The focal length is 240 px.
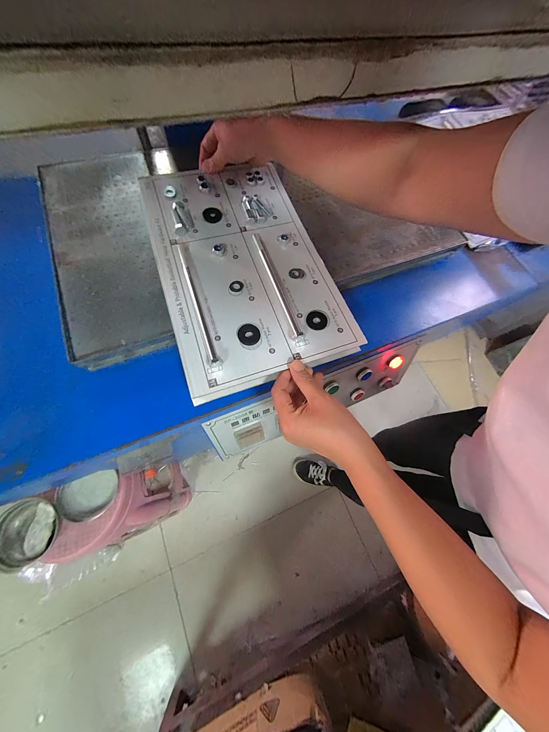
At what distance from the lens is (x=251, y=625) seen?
3.333ft

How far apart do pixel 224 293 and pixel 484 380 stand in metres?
2.074

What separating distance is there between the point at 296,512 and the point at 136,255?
1.258 m

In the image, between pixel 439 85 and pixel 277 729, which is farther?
pixel 277 729

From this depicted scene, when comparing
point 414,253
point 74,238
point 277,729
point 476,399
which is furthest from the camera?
point 476,399

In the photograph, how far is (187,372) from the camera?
30.0 cm

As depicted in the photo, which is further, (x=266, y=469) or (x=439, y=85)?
(x=266, y=469)

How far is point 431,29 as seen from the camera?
0.128 metres

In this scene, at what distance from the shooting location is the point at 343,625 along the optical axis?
0.990 metres

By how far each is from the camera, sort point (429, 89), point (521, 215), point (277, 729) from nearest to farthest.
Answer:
point (429, 89), point (521, 215), point (277, 729)

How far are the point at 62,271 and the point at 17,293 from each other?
89 mm

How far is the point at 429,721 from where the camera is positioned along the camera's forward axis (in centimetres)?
85.2

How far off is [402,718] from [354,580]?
393 millimetres

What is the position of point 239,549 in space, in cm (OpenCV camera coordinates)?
(-16.6, 85.8, 110.5)

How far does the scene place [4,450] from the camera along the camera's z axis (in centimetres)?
30.4

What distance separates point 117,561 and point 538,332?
1.515 m

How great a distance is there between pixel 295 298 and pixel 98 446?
33.9 centimetres

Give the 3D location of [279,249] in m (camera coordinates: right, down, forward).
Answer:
(0.008, -0.189, 0.384)

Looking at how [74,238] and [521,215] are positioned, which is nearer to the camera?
[521,215]

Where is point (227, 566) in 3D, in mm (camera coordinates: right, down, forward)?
(-215, 912, 1074)

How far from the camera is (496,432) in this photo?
0.256m

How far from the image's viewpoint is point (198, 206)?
1.308ft

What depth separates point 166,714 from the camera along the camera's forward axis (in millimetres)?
876
